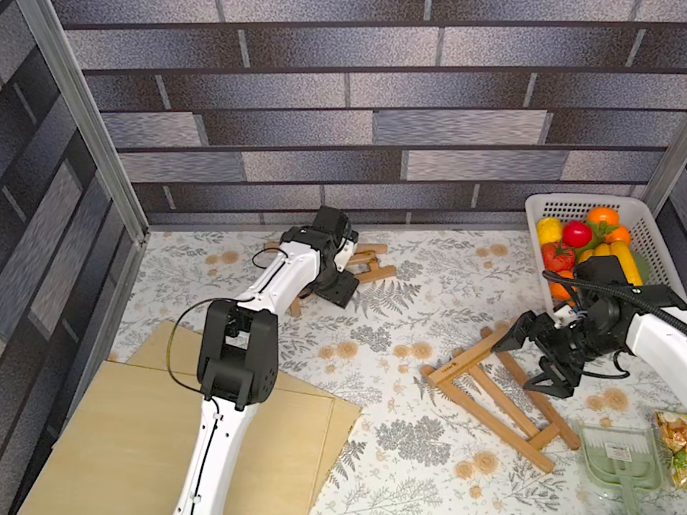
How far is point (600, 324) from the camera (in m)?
0.653
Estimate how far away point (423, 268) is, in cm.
116.3
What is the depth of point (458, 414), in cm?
93.9
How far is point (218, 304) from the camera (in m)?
0.680
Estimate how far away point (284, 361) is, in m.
1.014
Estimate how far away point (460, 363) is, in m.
0.965
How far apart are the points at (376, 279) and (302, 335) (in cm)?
20.7
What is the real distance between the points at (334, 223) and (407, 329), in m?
0.279
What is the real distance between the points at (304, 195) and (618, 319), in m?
0.776
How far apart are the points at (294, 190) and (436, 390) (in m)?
0.555
